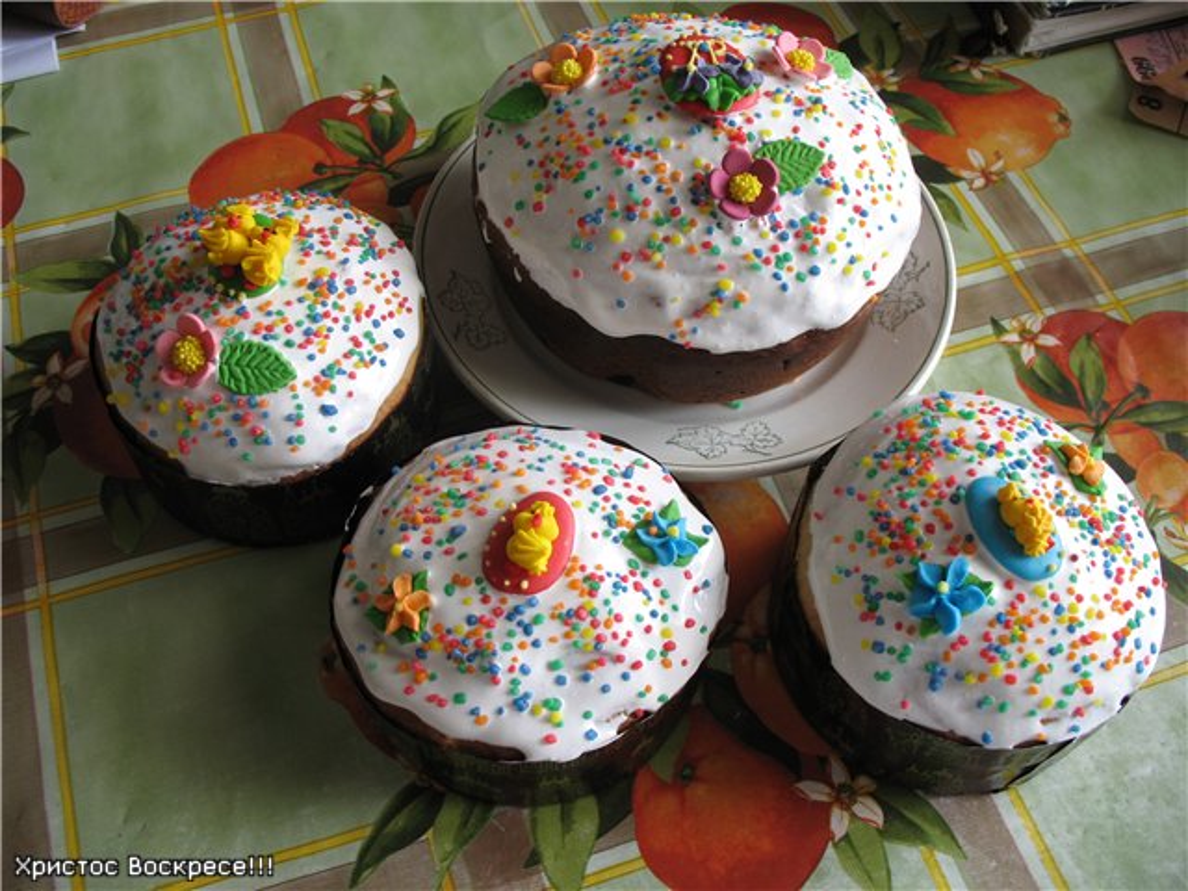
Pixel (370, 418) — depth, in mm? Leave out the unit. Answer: 673
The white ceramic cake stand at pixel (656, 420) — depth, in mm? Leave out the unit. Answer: 720
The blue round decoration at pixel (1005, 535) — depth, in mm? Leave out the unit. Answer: 608
